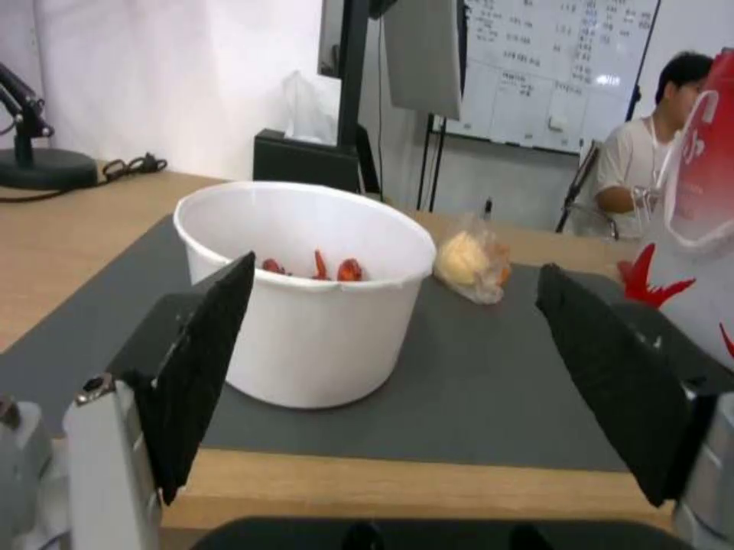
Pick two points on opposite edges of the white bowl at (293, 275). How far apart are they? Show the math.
True span ≈ 21.7 cm
Edge pixels: (263, 400), (316, 186)
Apparent span = sqrt((316 - 263)^2 + (400 - 186)^2) = 220 px
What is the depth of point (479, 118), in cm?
296.1
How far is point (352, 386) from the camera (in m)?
0.291
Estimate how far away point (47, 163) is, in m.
0.597
